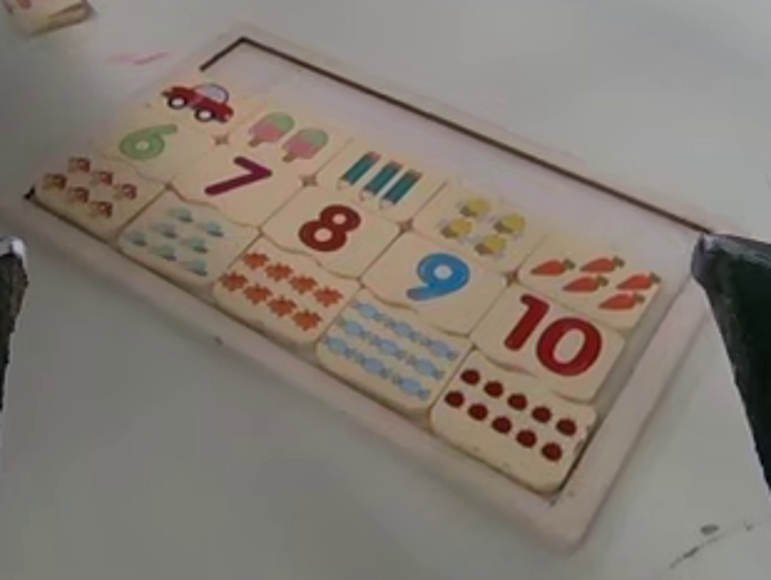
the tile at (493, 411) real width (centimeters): 3.5
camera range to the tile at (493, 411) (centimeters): 24.3
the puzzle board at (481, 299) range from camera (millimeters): 270
